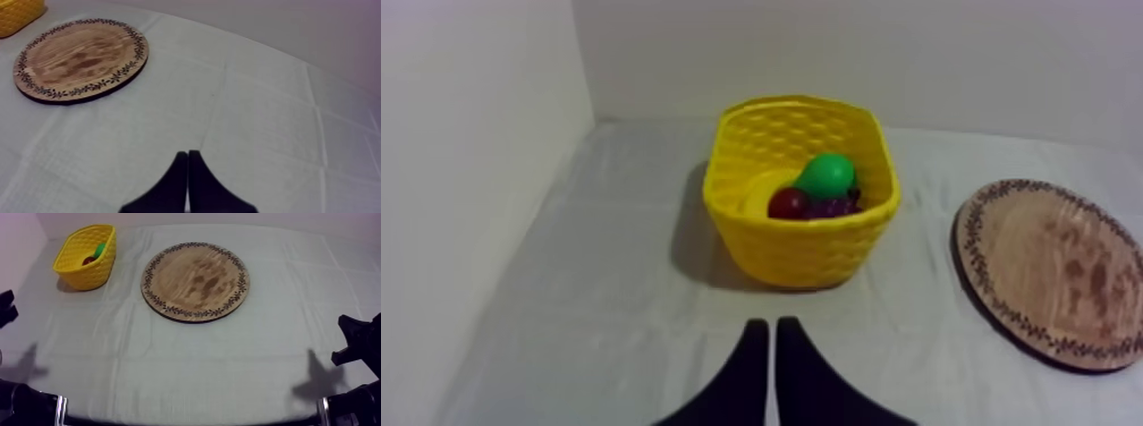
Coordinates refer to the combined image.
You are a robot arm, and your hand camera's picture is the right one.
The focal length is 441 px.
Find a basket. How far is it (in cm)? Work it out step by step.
Location: (801, 244)
Edges: (702, 192), (900, 192)
Size in the image = 900 - 702 = 198 px
Actual size ≈ 18.9 cm
Distance from the camera = focal length * actual size / size in the image = 441 * 18.9 / 198 = 42.1 cm
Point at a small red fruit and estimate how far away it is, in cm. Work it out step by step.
Location: (787, 204)
Edges: (769, 203), (808, 203)
Size in the image = 808 - 769 = 39 px
Actual size ≈ 4.3 cm
Distance from the camera = focal length * actual size / size in the image = 441 * 4.3 / 39 = 48.6 cm
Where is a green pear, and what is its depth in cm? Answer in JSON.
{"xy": [825, 176], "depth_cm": 49.7}
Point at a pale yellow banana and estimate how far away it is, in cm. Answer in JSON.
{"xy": [761, 193], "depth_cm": 55.0}
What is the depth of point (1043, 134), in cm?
66.2
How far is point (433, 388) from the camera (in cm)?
32.0
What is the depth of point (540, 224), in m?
0.538
